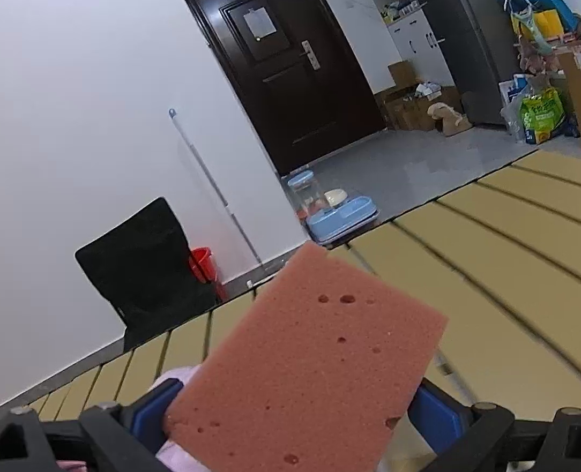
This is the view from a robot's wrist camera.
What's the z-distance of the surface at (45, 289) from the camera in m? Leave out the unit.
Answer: 1.63
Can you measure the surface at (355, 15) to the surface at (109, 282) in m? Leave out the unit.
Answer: 3.57
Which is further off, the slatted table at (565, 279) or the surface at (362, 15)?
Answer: surface at (362, 15)
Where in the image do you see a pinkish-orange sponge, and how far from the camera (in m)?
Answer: (307, 375), 0.12 metres
